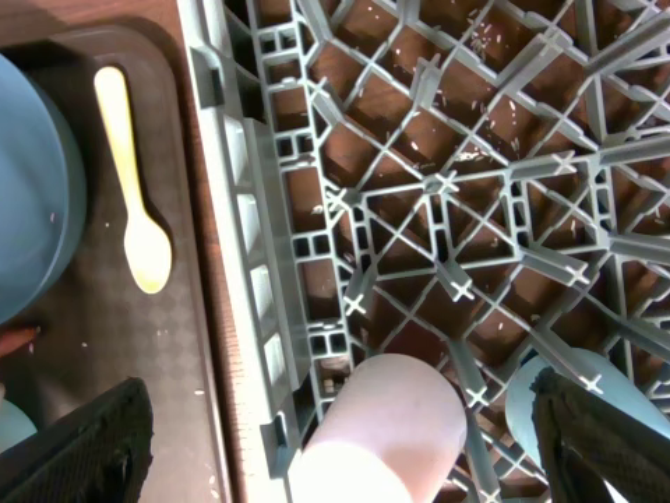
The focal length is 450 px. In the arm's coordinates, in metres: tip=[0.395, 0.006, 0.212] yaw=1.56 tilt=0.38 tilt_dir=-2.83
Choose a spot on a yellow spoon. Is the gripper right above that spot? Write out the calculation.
Yellow spoon: at (147, 243)
Going straight down, the gripper lands at: (373, 282)
Offset right in the picture: about -0.162 m
Offset up in the picture: about 0.020 m
Picture right, in the arm's axes = (cos(yaw), sin(yaw)) = (cos(1.56), sin(1.56)) = (0.011, 1.000)
Picture up, in the arm's axes = (-sin(yaw), cos(yaw)) = (-1.000, 0.011)
Move = offset right * picture right + offset up * picture up = -0.162 * (0.011, 1.000) + 0.020 * (-1.000, 0.011) = (-0.022, -0.162) m
New position = tip + move = (0.395, 0.006) + (-0.022, -0.162) = (0.373, -0.156) m
Length of the move = sqrt((-0.022)^2 + (-0.162)^2) = 0.163 m
Lined up (within 0.02 m)? 0.163 >= 0.02, so no
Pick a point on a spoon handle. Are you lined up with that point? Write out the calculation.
Spoon handle: at (109, 81)
Going straight down, the gripper lands at: (373, 282)
Offset right in the picture: about -0.186 m
Offset up in the picture: about 0.134 m
Picture right, in the arm's axes = (cos(yaw), sin(yaw)) = (cos(1.56), sin(1.56)) = (0.011, 1.000)
Picture up, in the arm's axes = (-sin(yaw), cos(yaw)) = (-1.000, 0.011)
Move = offset right * picture right + offset up * picture up = -0.186 * (0.011, 1.000) + 0.134 * (-1.000, 0.011) = (-0.136, -0.185) m
New position = tip + move = (0.395, 0.006) + (-0.136, -0.185) = (0.259, -0.179) m
Length of the move = sqrt((-0.136)^2 + (-0.185)^2) = 0.230 m
Lined up (within 0.02 m)? 0.230 >= 0.02, so no
